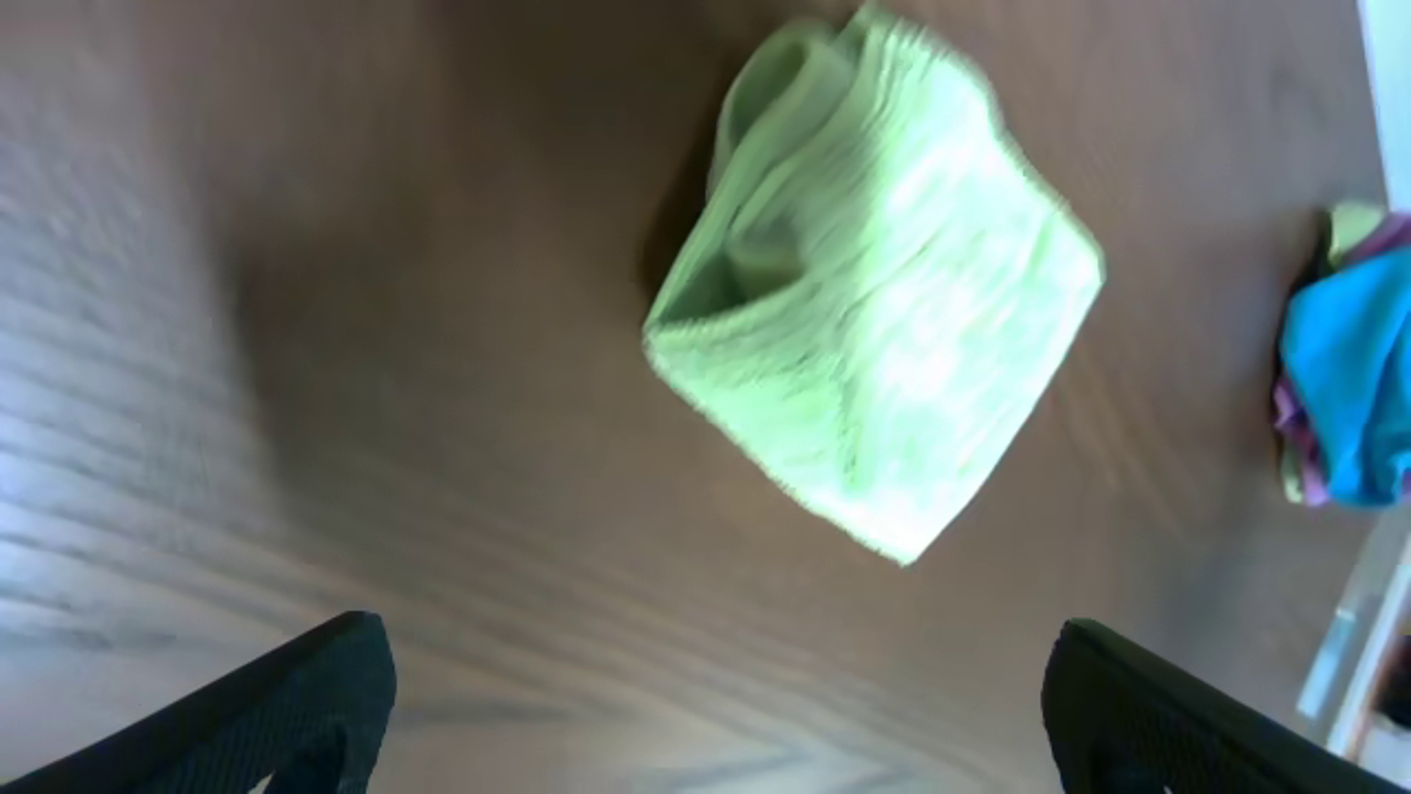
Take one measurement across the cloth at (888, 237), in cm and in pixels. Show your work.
True span ~ 11.9 cm
Endpoints: (745, 452), (987, 89)
Span in pixels = sqrt((987 - 745)**2 + (452 - 89)**2) = 436 px
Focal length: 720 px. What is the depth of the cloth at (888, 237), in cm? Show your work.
Distance from the camera = focal length * true span / span in pixels = 720 * 11.9 / 436 = 19.7 cm
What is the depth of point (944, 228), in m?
0.199
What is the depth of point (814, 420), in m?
0.193
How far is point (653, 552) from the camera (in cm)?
21.9
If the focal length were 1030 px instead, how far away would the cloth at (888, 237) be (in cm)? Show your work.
Distance from the camera = focal length * true span / span in pixels = 1030 * 11.9 / 436 = 28.1 cm
